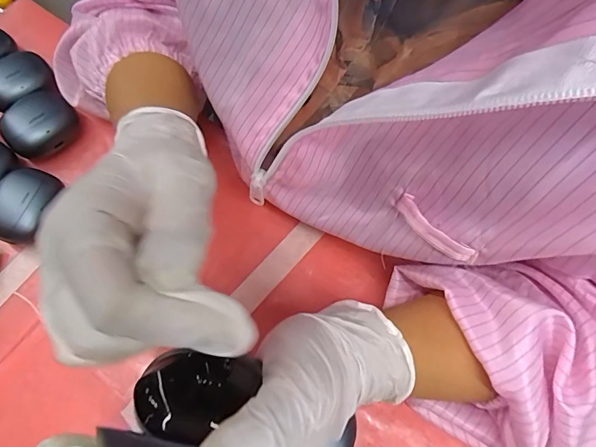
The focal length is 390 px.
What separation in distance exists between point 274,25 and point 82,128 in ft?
0.639

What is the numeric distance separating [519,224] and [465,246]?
0.026m

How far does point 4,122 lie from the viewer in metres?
0.279

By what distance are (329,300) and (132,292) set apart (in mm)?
180

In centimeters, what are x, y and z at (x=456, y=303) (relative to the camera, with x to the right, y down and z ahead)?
(7.9, 4.1, 21.7)

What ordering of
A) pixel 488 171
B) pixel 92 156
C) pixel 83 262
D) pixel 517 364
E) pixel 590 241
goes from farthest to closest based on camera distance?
pixel 92 156, pixel 517 364, pixel 488 171, pixel 590 241, pixel 83 262

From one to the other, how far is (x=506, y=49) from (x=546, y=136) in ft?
0.127

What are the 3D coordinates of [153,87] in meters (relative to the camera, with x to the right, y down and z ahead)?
(-0.104, -0.098, 0.267)

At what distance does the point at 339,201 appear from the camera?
244 millimetres

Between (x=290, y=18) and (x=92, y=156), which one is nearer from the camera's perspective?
(x=290, y=18)

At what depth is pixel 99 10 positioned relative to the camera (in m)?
0.276

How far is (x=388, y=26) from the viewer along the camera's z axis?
0.667ft

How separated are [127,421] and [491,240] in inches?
9.14

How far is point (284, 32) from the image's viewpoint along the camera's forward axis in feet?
0.694

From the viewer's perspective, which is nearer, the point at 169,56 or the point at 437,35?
the point at 437,35

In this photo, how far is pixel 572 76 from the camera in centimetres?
11.9

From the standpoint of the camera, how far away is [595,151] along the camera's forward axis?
15.2 cm

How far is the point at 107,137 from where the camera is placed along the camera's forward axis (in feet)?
1.028

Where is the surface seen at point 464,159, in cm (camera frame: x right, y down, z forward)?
(7.2, -2.9, 18.6)

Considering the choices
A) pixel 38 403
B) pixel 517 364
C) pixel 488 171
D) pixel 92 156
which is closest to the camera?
pixel 488 171

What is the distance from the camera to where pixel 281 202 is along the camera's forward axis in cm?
26.0

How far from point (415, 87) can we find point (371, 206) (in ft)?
0.289

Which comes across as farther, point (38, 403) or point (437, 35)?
point (38, 403)
